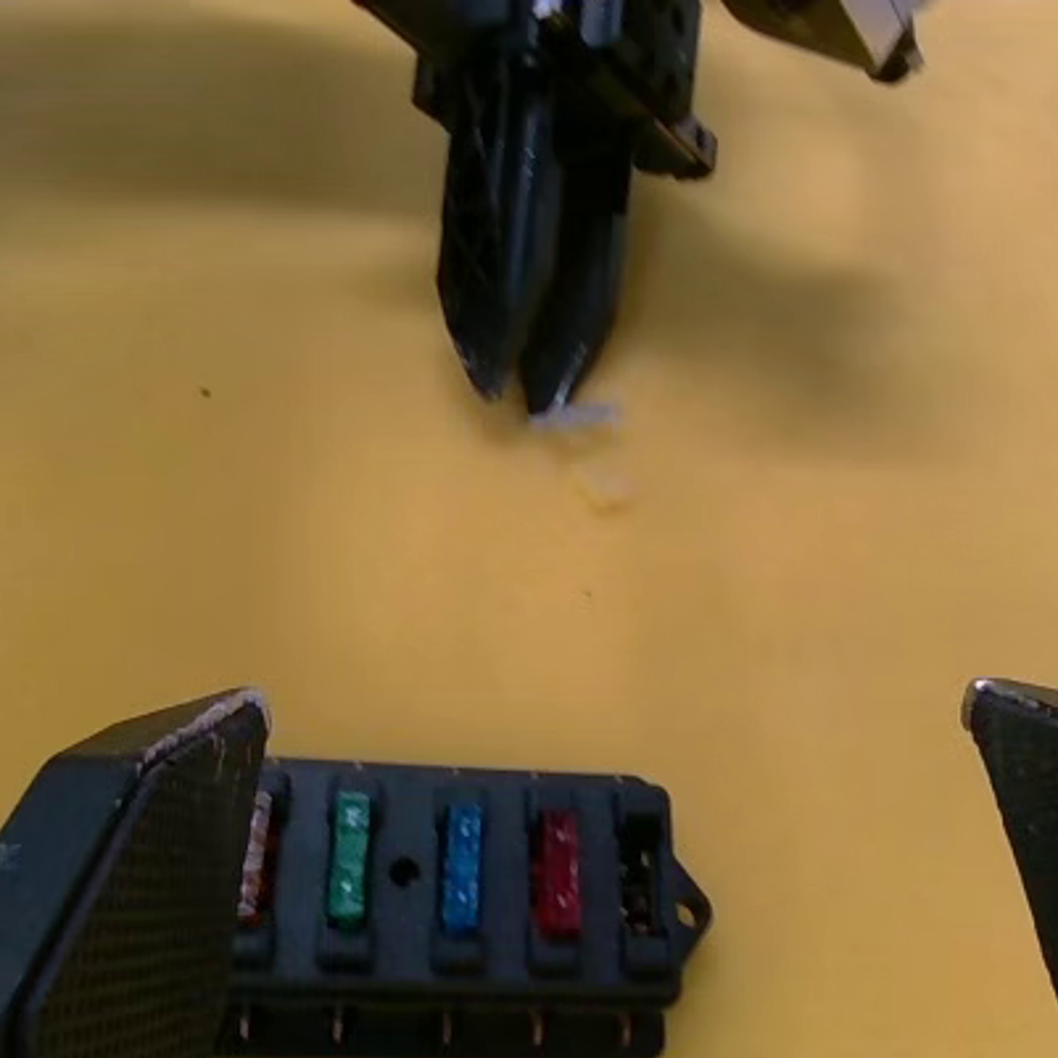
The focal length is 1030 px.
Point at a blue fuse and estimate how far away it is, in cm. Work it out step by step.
Location: (465, 824)
Opposite edges: (458, 935), (465, 804)
Size in pixels = sqrt((465 - 458)^2 + (935 - 804)^2) = 131 px
Physical size ≈ 2.1 cm
Distance = focal length * physical size / size in pixels = 1030 * 2.1 / 131 = 16.5 cm
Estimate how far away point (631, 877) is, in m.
0.18
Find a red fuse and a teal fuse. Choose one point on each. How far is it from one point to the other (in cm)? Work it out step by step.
Red fuse: at (560, 829), depth ≈ 17.3 cm
Teal fuse: at (349, 864), depth ≈ 16.6 cm
Difference in the image plane ≈ 3.4 cm
Depth difference = 17.3 - 16.6 = 0.7 cm
Straight-line distance = sqrt(difference in the image plane^2 + depth difference^2) = sqrt(3.4^2 + 0.7^2) = 3.5 cm
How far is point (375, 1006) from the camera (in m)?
0.17
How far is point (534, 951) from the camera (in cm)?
16.4
